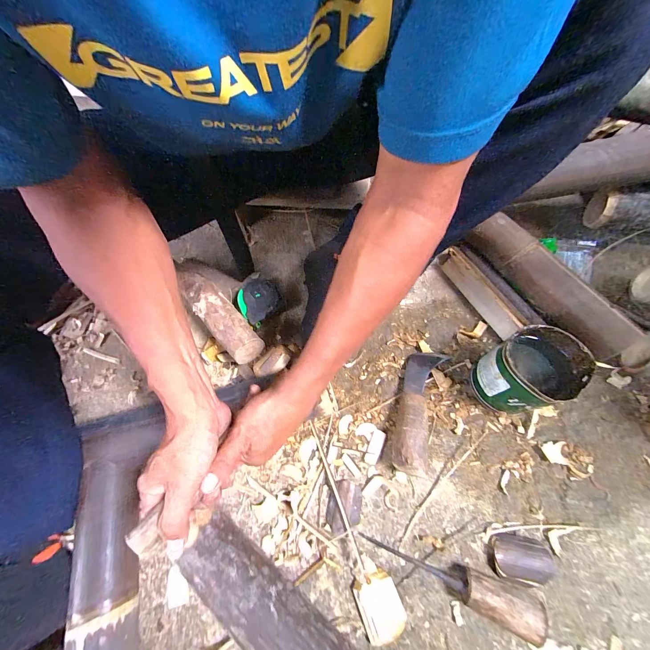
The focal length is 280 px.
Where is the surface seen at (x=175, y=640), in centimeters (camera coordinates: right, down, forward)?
(-18.4, 38.8, 34.4)

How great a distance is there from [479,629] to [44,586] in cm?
52.0

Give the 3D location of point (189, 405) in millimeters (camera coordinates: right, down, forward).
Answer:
(-136, 81, 281)

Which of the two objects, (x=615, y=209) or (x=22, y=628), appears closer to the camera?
(x=22, y=628)

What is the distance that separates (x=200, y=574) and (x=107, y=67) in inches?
17.98

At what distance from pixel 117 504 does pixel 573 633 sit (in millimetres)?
573

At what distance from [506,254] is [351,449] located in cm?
42.6

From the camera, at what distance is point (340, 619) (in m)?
0.346

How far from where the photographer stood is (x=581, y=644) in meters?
0.321

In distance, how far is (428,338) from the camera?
0.493 meters

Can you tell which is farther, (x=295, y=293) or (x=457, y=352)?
(x=295, y=293)

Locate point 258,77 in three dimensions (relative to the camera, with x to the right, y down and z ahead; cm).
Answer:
(-4.1, -15.5, 17.5)

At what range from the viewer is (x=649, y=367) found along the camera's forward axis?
0.423 metres

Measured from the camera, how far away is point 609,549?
0.355m

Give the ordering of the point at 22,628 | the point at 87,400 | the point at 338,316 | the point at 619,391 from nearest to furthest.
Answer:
the point at 338,316, the point at 22,628, the point at 619,391, the point at 87,400

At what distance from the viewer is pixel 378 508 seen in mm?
392

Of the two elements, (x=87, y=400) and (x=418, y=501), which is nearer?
(x=418, y=501)

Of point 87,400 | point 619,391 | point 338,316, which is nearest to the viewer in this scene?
point 338,316

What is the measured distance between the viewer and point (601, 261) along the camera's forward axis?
21.73 inches

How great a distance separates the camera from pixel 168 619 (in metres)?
0.353

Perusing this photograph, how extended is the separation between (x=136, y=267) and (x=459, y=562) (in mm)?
516

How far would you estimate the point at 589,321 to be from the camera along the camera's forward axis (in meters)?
0.429

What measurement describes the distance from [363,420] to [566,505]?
11.42 inches
